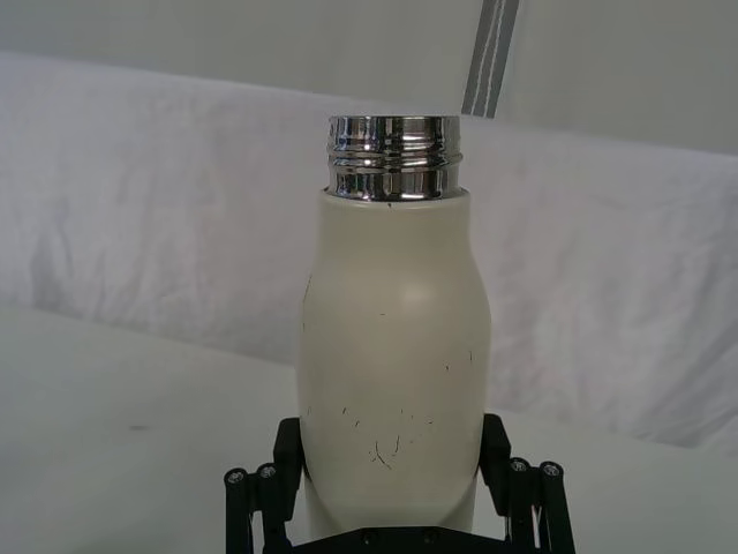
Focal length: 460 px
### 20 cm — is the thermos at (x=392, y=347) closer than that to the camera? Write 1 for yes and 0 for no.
1

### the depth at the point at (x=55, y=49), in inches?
30.5 in

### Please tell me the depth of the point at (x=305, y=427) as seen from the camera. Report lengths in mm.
150 mm

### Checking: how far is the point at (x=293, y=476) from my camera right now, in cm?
15.0 cm

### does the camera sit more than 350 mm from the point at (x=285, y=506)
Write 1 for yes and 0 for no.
0

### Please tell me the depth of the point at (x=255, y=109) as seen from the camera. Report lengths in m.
0.530 m

